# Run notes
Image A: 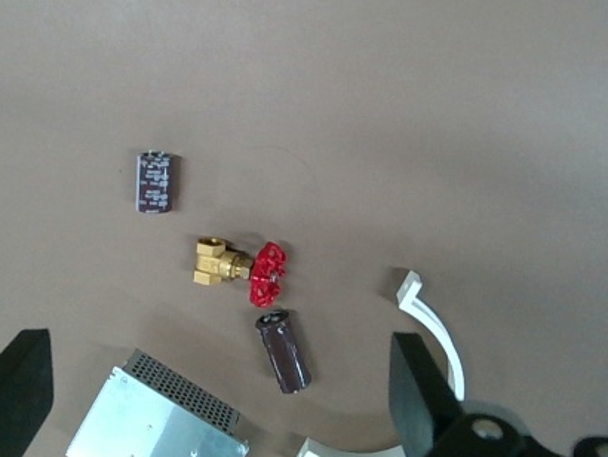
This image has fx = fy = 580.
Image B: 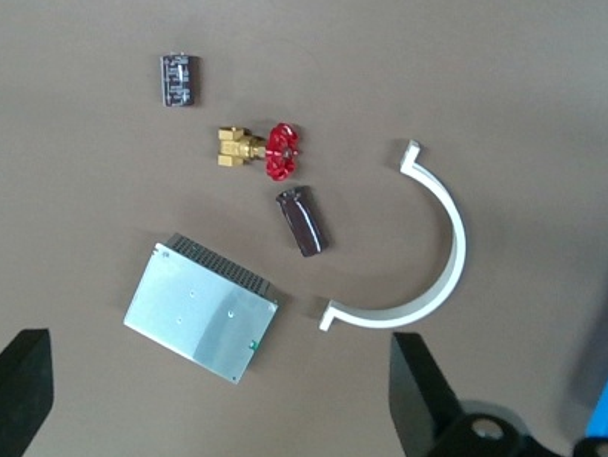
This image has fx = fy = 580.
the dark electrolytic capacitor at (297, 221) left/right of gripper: right
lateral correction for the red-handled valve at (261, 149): right
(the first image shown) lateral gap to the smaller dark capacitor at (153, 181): left 3 inches
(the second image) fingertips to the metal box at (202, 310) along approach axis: 15 inches
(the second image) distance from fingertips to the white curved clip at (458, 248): 15 inches
